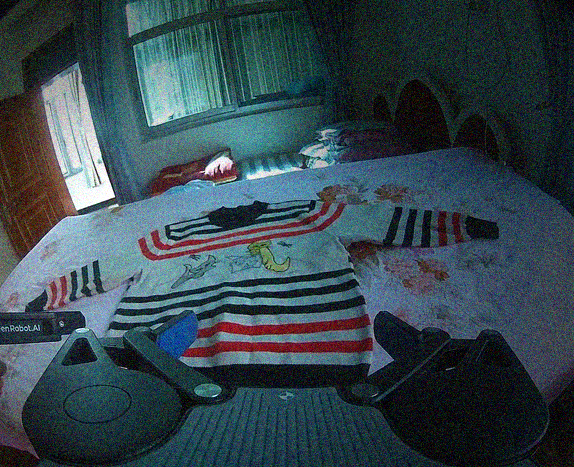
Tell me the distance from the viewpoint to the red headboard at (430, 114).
around 127 cm
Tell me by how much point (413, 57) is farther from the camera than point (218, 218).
around 64 cm
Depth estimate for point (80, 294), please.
around 47 cm
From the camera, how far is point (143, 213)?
around 79 cm
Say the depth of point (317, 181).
around 79 cm
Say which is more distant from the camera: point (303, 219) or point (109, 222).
point (109, 222)
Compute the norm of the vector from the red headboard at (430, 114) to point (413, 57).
around 49 cm
